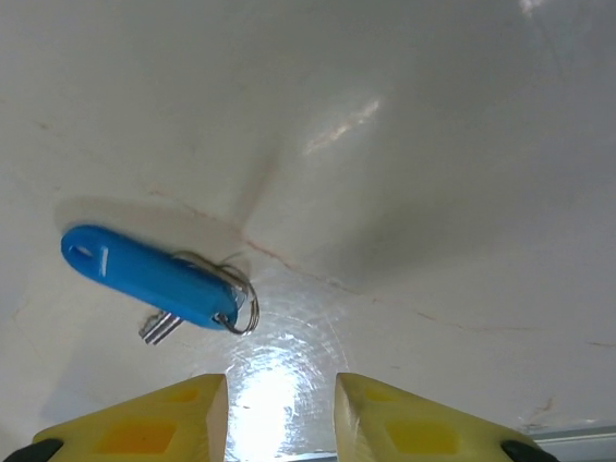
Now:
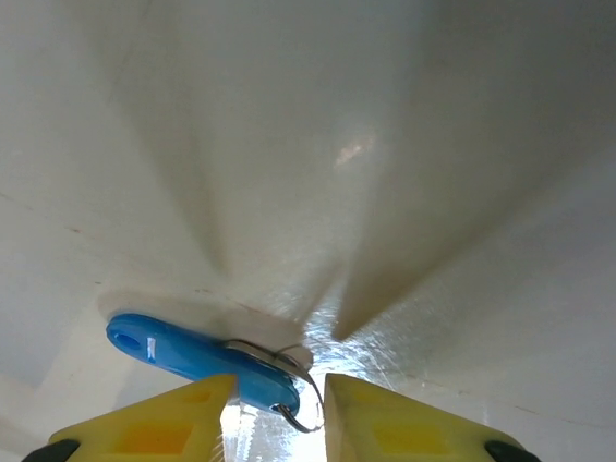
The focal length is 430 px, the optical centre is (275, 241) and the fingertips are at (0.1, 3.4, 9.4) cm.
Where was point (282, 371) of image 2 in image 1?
[223, 282]
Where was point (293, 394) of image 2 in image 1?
[232, 303]
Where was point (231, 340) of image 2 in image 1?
[179, 252]
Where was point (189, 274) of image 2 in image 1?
[144, 174]
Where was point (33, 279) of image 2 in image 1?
out of view
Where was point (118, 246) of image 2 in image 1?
[81, 144]
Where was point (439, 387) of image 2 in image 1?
[357, 296]
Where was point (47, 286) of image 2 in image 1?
[6, 193]
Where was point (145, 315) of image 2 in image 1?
[100, 226]
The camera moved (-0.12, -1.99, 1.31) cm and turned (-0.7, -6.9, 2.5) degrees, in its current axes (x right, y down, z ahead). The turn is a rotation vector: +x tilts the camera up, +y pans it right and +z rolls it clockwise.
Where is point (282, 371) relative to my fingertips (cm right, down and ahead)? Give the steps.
In image 1: (223, 282)
Lens distortion: small
With the camera's turn undone = (223, 282) rotated by (0.7, 6.9, -2.5) degrees = (277, 278)
Parallax in y = 278 - 371 = -93 px
Pixels from centre = 278 - 241 = 37 px
Depth = (focal length · move down - pixels from centre · move ahead) / parallax = (430 · (-1.99) - 37 · 1.31) / (-93) = (-855.7 - 48.47) / (-93) = -904.17 / (-93) = 9.7 cm
Right of the camera = (x - centre x) · depth / focal length = (282 - 275) · 9.7 / 430 = 0.2 cm
Down from the camera = (y - centre y) · depth / focal length = (371 - 241) · 9.7 / 430 = 2.9 cm
From the fingertips = (right, down, depth) - fingertips = (0.2, 2.9, 9.7) - (0.1, 3.4, 9.4) = (0.1, -0.5, 0.3) cm
If I closed now, would that point be between the fingertips? yes
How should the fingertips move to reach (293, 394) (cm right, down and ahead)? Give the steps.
In image 1: (232, 303)
Lens distortion: small
With the camera's turn undone = (232, 303) rotated by (0.7, 6.9, -2.5) degrees = (287, 298)
Parallax in y = 298 - 394 = -96 px
Pixels from centre = 298 - 241 = 57 px
Depth = (focal length · move down - pixels from centre · move ahead) / parallax = (430 · (-1.99) - 57 · 1.31) / (-96) = (-855.7 - 74.67) / (-96) = -930.37 / (-96) = 9.7 cm
Right of the camera = (x - centre x) · depth / focal length = (293 - 275) · 9.7 / 430 = 0.4 cm
Down from the camera = (y - centre y) · depth / focal length = (394 - 241) · 9.7 / 430 = 3.5 cm
From the fingertips = (right, down, depth) - fingertips = (0.4, 3.5, 9.7) - (0.1, 3.4, 9.4) = (0.3, 0.1, 0.3) cm
If I closed now, would that point be between the fingertips? yes
